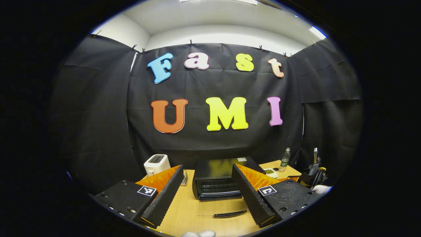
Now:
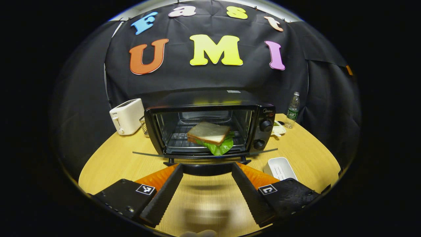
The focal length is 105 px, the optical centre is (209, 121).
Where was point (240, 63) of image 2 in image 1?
[246, 126]
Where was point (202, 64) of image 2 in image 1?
[217, 129]
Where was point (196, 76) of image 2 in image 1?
[211, 139]
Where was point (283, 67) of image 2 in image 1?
[280, 122]
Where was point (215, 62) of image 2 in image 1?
[226, 127]
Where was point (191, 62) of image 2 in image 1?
[208, 128]
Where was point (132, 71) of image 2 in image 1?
[156, 128]
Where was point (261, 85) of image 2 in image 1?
[262, 141]
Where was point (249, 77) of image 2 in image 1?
[252, 136]
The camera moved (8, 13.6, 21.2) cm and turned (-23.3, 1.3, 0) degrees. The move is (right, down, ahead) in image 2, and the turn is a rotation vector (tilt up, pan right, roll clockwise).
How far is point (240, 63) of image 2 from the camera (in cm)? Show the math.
Same point in image 1: (246, 126)
Lens distortion: too large to triangulate
Depth ≈ 53.9 cm
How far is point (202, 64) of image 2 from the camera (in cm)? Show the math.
Same point in image 1: (217, 129)
Lens distortion: too large to triangulate
Depth ≈ 53.1 cm
